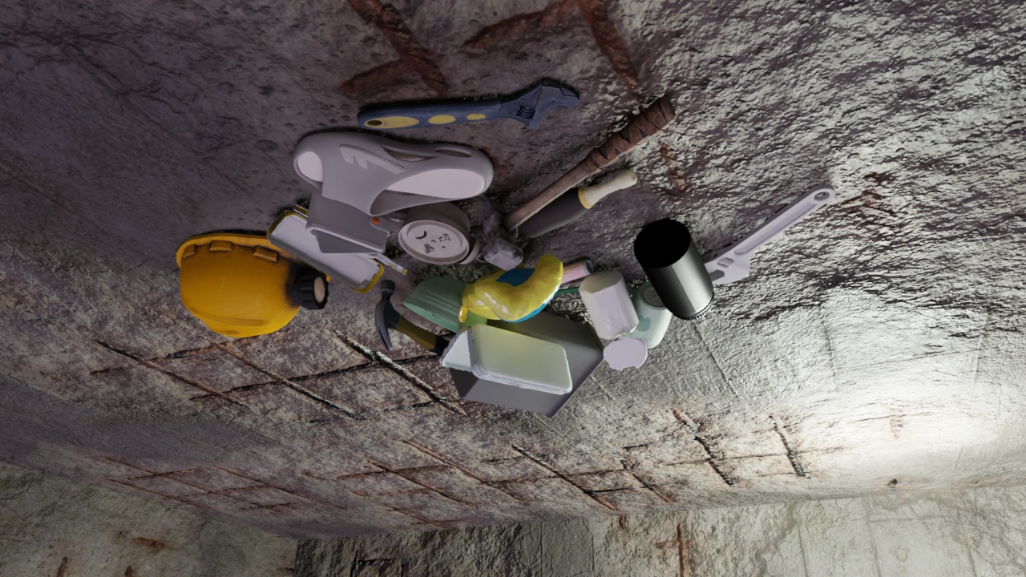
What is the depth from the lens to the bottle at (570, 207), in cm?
102.9
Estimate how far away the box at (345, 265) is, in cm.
114.8
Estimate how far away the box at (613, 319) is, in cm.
123.0
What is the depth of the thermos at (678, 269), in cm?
115.9
